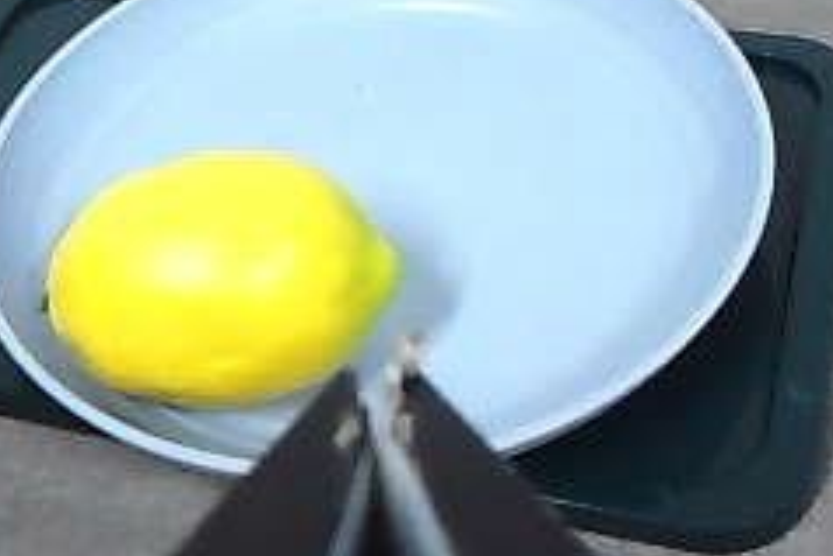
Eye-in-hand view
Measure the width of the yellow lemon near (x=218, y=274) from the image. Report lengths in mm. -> 78
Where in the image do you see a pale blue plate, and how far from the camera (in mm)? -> (x=561, y=117), 421 millimetres
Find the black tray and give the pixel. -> (x=771, y=431)
